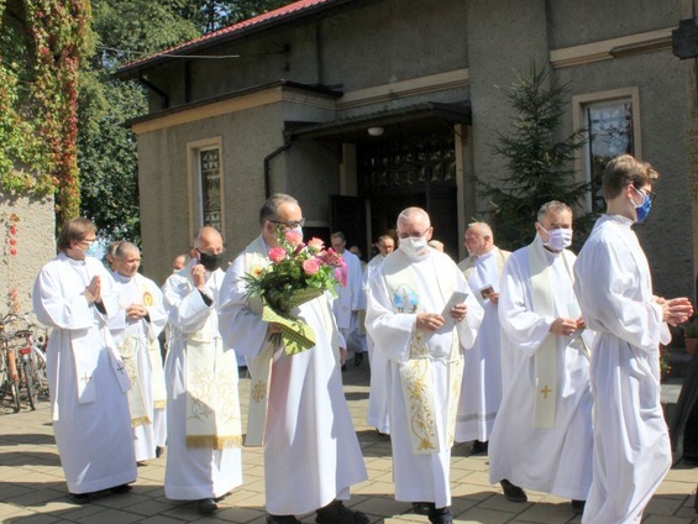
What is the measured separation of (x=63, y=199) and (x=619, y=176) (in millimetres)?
10483

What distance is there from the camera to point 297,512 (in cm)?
488

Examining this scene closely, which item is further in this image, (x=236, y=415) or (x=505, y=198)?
(x=505, y=198)

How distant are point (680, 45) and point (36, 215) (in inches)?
377

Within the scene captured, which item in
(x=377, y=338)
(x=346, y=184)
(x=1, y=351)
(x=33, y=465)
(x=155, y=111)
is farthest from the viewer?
(x=155, y=111)

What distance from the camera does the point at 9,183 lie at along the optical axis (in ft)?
39.6

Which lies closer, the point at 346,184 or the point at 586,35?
the point at 586,35

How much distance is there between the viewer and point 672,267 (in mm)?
11101

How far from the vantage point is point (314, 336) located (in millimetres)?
4978

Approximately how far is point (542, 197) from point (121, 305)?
6.52 m

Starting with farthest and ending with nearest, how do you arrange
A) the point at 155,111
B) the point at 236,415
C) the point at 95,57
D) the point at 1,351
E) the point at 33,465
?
the point at 95,57 → the point at 155,111 → the point at 1,351 → the point at 33,465 → the point at 236,415

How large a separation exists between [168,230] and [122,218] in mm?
10952

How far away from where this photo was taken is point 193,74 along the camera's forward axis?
18.4 metres

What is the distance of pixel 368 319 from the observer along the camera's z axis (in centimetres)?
514

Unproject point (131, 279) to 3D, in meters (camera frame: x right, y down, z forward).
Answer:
(-1.95, 0.16, 7.29)

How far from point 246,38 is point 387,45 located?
3.57 meters

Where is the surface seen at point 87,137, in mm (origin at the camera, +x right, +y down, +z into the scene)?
(-7984, -3786, 24829)

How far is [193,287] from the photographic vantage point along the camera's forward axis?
609 cm

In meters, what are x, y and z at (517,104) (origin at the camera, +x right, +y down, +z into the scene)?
(2.48, -2.33, 11.78)

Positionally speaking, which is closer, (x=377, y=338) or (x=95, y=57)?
(x=377, y=338)

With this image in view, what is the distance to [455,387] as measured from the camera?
16.7ft

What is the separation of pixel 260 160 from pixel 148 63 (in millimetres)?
4907

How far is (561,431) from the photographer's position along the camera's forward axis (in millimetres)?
5113
